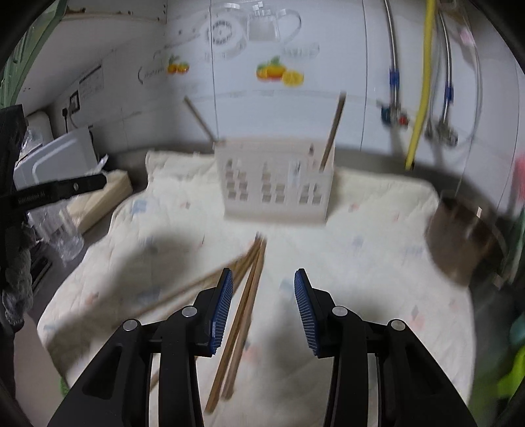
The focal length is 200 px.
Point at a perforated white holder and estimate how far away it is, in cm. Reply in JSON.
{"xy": [270, 178], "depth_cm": 31.1}
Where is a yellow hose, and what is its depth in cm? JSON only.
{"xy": [410, 151], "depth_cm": 34.1}
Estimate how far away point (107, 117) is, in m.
0.452
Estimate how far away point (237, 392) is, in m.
0.148
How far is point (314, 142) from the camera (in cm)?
32.3
